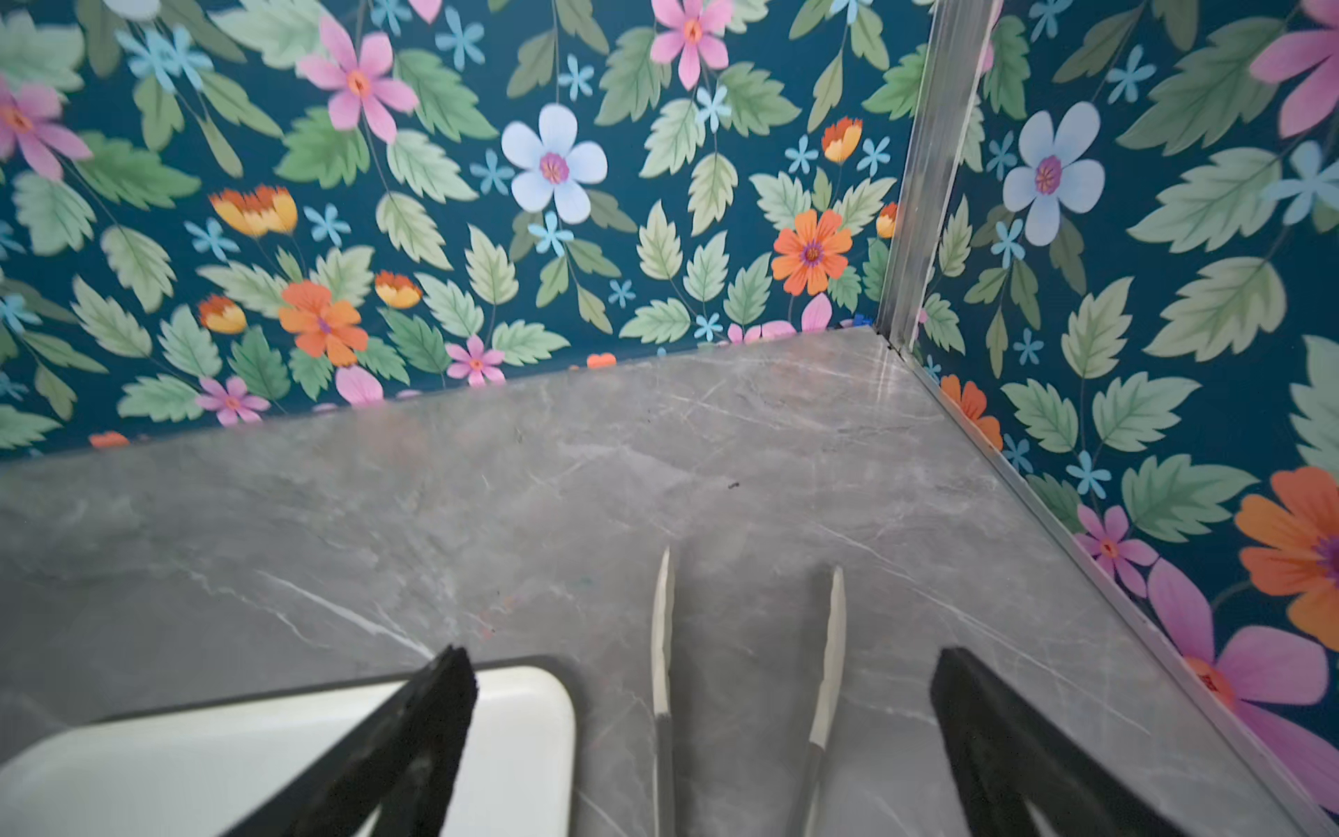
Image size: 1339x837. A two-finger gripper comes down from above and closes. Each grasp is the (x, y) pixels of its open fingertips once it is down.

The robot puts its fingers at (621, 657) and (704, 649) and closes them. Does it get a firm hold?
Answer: Yes

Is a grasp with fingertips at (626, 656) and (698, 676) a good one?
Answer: Yes

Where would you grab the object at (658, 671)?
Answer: [[637, 656], [688, 651]]

